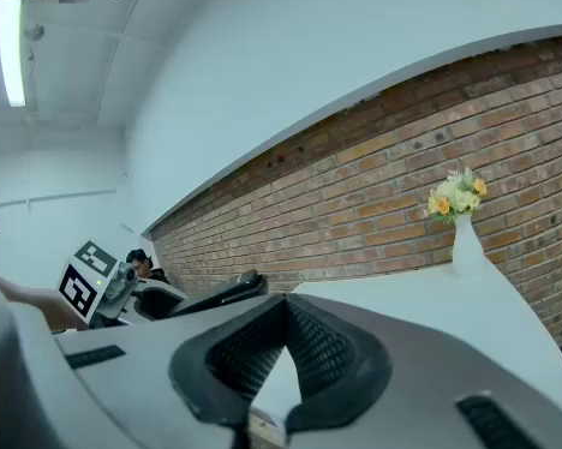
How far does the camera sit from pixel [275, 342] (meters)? 0.106 m.
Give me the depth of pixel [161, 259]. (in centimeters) Around 214.1 cm.
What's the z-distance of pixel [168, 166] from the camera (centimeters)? I'd estimate 123.4 cm.
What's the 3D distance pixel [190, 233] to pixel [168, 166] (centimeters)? 58.3 cm or so.
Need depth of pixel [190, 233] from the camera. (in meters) 1.490 m from the camera.
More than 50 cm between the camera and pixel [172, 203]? Yes.
